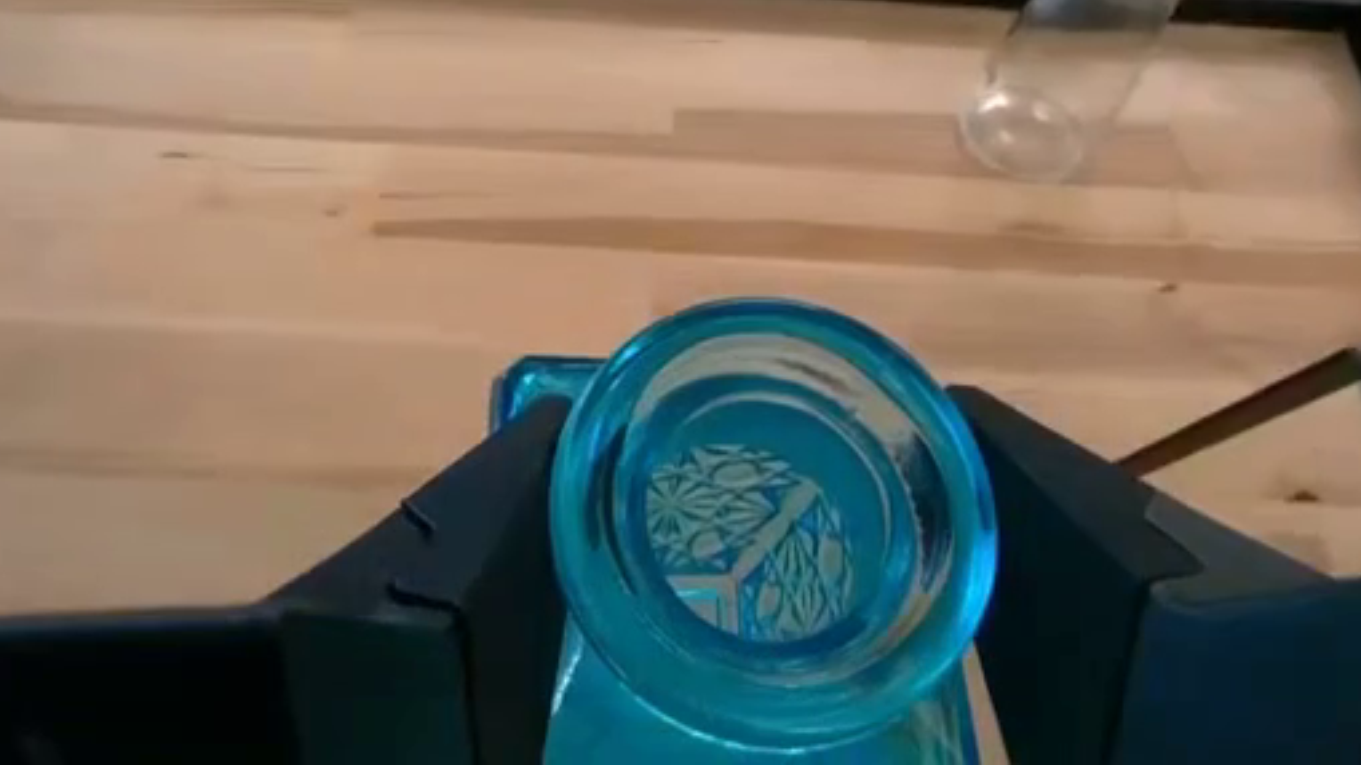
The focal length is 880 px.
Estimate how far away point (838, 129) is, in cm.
37.9
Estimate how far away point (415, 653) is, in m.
0.052
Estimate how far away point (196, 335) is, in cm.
32.0
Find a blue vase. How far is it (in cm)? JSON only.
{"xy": [774, 525], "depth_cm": 9.1}
